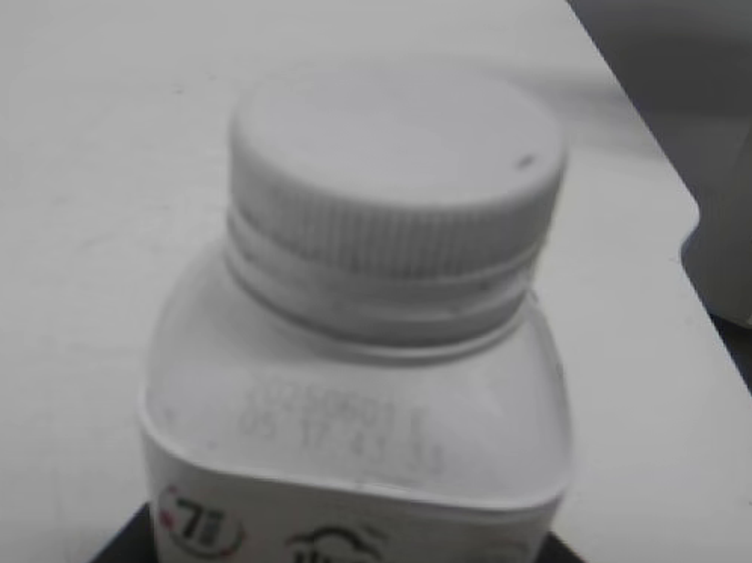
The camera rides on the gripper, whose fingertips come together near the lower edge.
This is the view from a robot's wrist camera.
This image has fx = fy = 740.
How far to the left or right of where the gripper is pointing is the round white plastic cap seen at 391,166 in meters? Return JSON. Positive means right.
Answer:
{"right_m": 0.006}
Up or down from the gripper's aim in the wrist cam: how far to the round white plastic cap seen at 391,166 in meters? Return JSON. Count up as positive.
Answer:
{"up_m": 0.065}
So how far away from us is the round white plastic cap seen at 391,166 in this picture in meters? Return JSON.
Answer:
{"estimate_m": 0.077}
